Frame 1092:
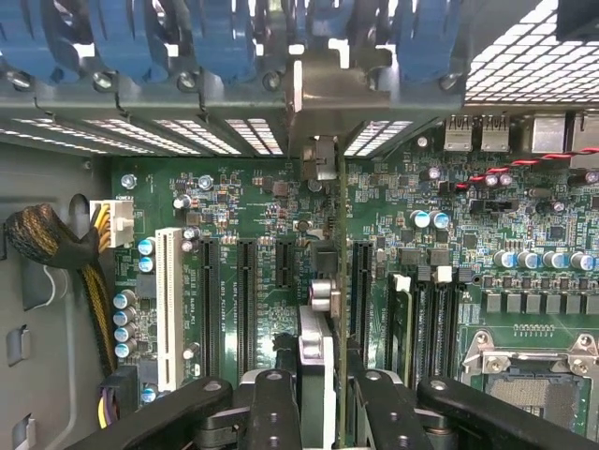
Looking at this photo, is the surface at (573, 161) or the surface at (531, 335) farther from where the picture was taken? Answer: The surface at (531, 335).
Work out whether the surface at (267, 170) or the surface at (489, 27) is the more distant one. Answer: The surface at (267, 170).
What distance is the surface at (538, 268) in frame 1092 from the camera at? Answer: 19.6 cm.
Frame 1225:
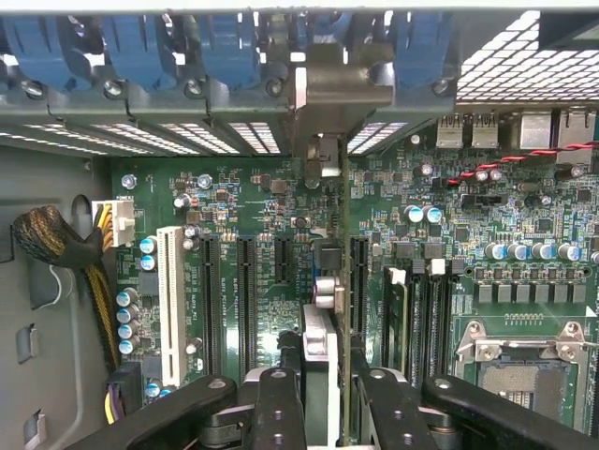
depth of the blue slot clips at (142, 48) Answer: 7.7 cm.
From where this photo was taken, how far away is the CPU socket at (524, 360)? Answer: 20.7 cm.
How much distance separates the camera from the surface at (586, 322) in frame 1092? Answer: 19.8 cm.
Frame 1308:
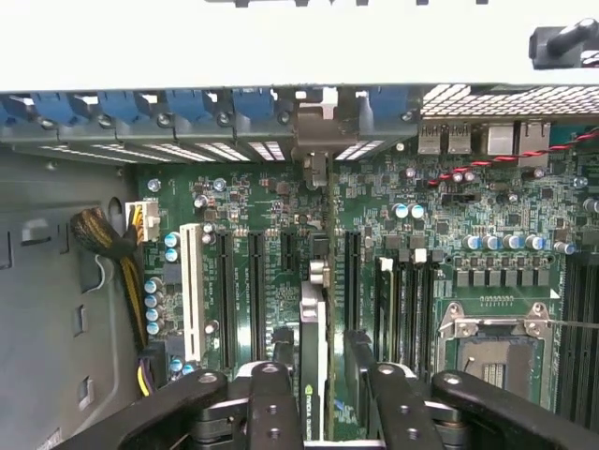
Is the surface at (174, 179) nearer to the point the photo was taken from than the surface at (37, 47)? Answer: Nope.
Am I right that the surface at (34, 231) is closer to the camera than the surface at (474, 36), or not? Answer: Nope.
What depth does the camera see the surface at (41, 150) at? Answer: 14.3 cm.
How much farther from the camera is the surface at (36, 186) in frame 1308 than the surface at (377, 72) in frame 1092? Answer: 6.9 cm.
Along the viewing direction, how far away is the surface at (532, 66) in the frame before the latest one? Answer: 11.9 cm.
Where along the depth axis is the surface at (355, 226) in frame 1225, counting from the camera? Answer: 20.3 cm.
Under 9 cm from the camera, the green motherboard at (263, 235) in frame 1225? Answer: Nope.
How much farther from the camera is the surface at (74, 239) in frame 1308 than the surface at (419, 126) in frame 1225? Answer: 6.5 cm.
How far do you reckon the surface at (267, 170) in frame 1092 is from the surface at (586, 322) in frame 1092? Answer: 19.1 cm.
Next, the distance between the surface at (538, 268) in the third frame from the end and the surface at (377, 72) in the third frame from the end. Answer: 16.7 cm.
